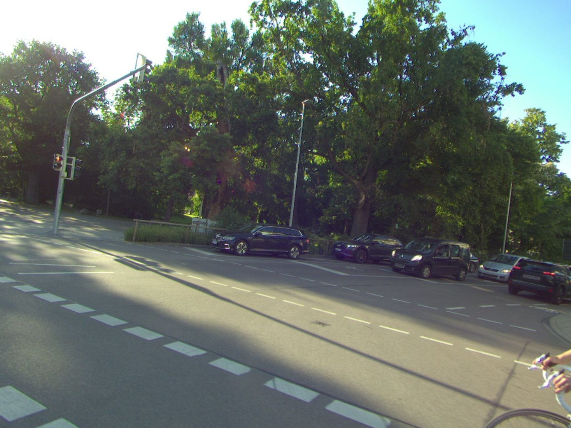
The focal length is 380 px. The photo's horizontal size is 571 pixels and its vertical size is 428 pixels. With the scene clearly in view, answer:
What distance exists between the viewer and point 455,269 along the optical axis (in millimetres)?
17826

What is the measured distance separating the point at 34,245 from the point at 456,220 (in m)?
30.8

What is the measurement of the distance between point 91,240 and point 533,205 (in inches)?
1795

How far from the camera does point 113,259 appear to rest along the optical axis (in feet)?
34.0

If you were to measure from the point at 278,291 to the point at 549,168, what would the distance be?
59371 millimetres

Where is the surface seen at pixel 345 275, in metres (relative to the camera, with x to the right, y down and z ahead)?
(2.20, 2.19, 14.12)

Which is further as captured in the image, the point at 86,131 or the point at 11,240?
the point at 86,131

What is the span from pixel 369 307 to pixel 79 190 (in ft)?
184

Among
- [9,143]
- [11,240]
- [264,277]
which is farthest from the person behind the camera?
[9,143]

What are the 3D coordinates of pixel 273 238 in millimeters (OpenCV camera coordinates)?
(-540, 1039, 17183)

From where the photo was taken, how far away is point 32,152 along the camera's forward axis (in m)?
45.4

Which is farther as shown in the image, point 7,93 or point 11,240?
point 7,93

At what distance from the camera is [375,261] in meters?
21.3

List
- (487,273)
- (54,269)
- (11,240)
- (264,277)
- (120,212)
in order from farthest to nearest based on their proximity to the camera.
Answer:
(120,212) → (487,273) → (11,240) → (264,277) → (54,269)

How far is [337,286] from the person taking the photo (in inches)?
440

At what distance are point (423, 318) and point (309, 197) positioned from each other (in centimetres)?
5799

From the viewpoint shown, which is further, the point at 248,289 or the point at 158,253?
the point at 158,253

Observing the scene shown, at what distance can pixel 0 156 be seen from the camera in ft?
165

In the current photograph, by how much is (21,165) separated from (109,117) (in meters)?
12.2

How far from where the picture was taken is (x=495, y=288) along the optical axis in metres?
17.5

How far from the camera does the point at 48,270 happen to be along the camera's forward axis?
7667 millimetres

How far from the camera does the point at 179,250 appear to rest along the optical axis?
15525 mm

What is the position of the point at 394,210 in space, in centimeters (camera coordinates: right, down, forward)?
(743, -20, 2619)
